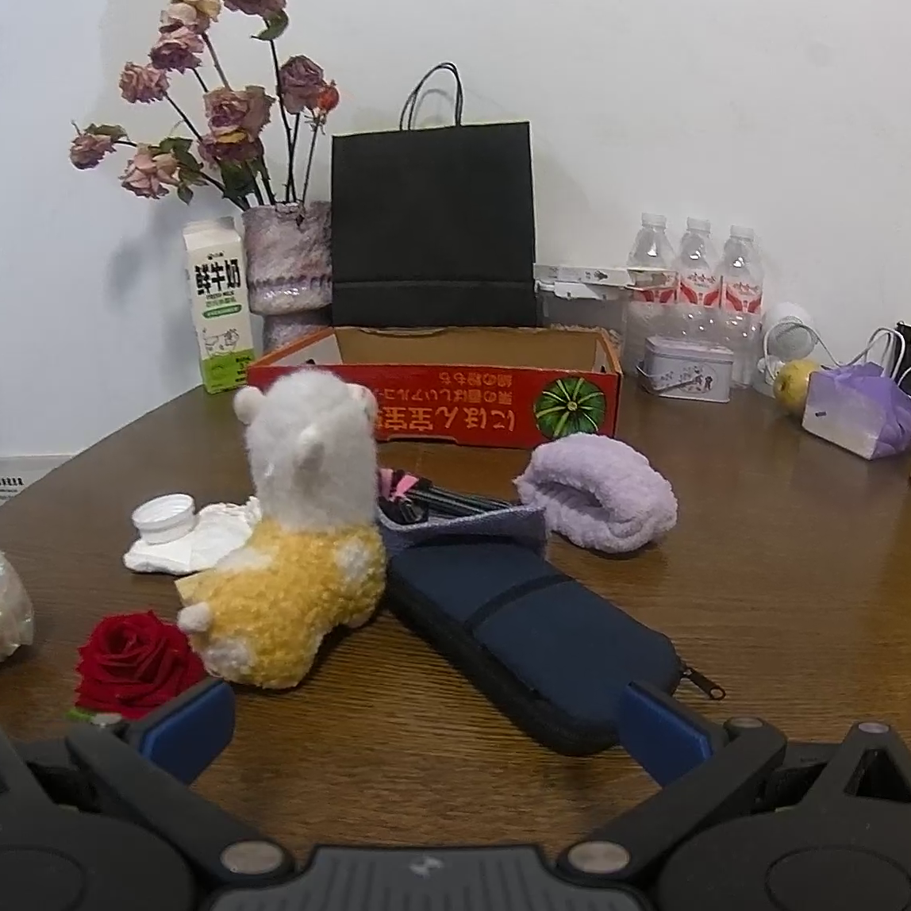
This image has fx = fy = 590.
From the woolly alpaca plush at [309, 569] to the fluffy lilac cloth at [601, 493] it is 6.5 inches.
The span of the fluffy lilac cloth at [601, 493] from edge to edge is 2.6 inches.
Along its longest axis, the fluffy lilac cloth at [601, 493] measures 3.6 inches.
